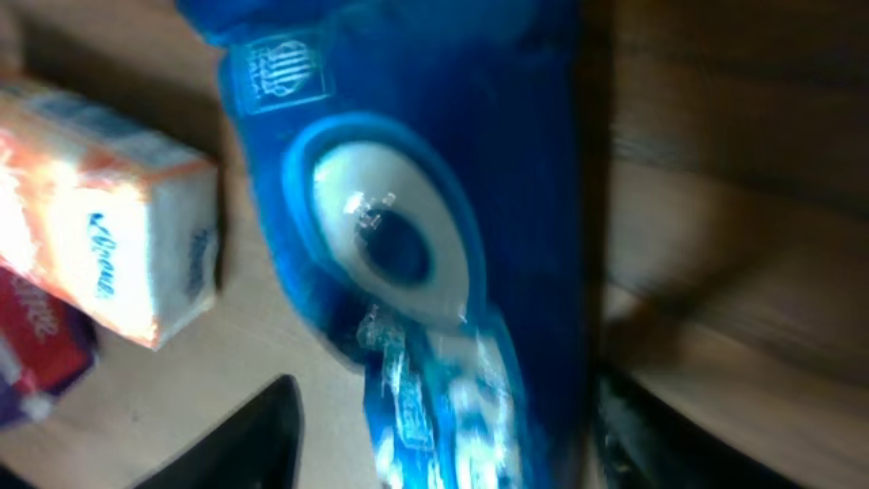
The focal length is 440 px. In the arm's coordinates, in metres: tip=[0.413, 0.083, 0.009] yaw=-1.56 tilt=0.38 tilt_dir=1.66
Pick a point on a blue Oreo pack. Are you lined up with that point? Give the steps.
Blue Oreo pack: pixel (397, 97)
Where the gripper would land: (429, 404)
Gap right in the image ~ 0.000 m
Gap up in the image ~ 0.065 m
Image right, in the arm's axes = (cos(yaw), sin(yaw)) = (cos(-1.56), sin(-1.56)) = (0.011, -1.000)
Image up, in the arm's axes = (-sin(yaw), cos(yaw)) = (1.000, 0.011)
Move = gap right * image right + gap up * image up = 0.000 * (0.011, -1.000) + 0.065 * (1.000, 0.011) = (0.065, 0.001) m
New position = tip + move = (0.413, 0.083) + (0.065, 0.001) = (0.478, 0.084) m
Distance to move = sqrt(0.065**2 + 0.001**2) = 0.065 m
Lined up (within 0.02 m)? 0.065 >= 0.02, so no
